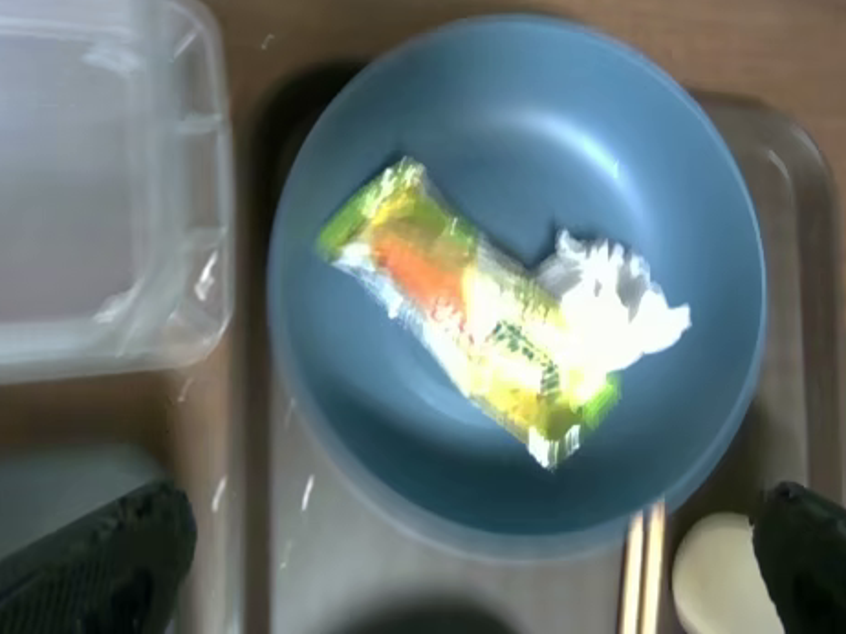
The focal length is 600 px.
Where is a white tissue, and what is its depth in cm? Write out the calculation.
Position in the image: (627, 325)
Endpoints: (581, 241), (648, 353)
Span in pixels = √((648 − 581)² + (353 − 241)²) = 131 px
Actual span ≈ 5.8 cm
Depth = focal length × actual span ÷ span in pixels = 600 × 5.8 ÷ 131 = 26.6 cm
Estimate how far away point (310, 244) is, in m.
0.221
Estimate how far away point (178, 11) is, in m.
0.232
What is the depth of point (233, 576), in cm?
22.9
